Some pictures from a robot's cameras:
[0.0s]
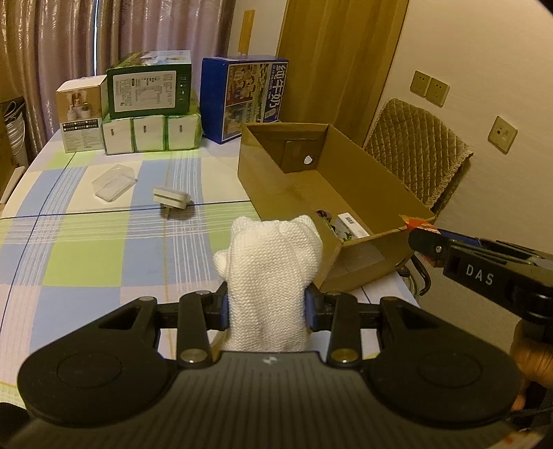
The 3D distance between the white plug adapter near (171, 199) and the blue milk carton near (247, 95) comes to 40 cm.
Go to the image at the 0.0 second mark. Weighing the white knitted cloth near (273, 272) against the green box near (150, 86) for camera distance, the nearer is the white knitted cloth.
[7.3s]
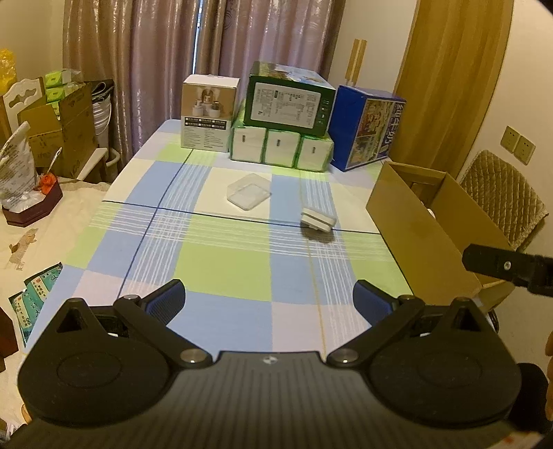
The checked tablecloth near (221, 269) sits 39 cm from the camera.
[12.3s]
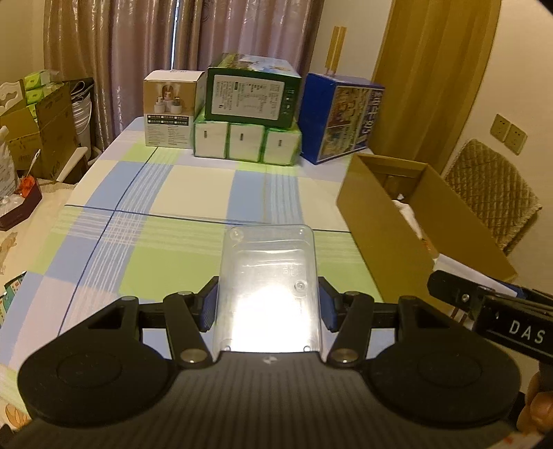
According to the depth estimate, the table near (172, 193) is 49 cm from the camera.
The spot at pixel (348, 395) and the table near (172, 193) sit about 50 cm from each other.
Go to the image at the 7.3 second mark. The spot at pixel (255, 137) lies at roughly 60 cm from the camera.
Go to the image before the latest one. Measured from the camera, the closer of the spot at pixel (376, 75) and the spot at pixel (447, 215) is the spot at pixel (447, 215).
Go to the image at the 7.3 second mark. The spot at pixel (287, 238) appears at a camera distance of 47 cm.
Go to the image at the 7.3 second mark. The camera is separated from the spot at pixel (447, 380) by 4 cm.
